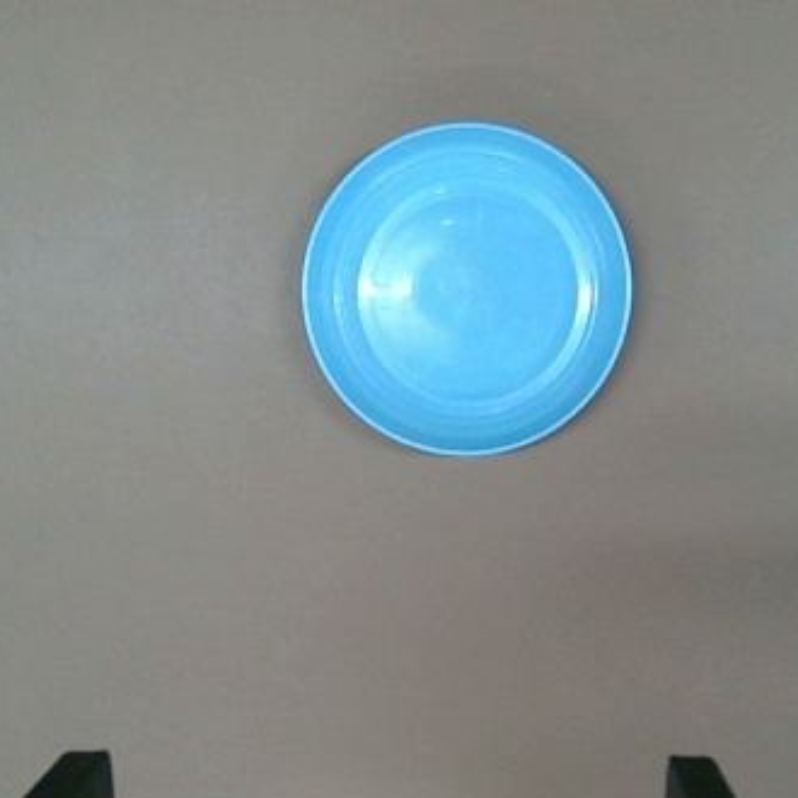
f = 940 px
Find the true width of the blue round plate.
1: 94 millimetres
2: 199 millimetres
2
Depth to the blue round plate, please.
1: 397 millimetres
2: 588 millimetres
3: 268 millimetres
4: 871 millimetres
2
